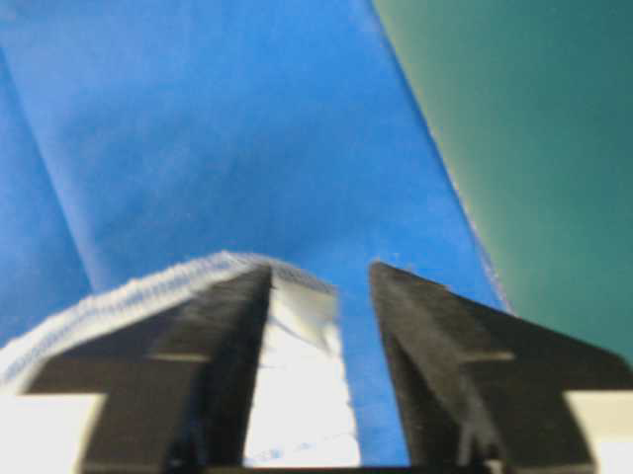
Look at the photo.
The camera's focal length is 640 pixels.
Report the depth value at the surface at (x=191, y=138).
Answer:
About 29.1 centimeters.
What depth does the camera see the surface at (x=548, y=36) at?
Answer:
About 33.6 centimeters.
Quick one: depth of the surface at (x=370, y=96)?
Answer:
About 31.3 centimeters.
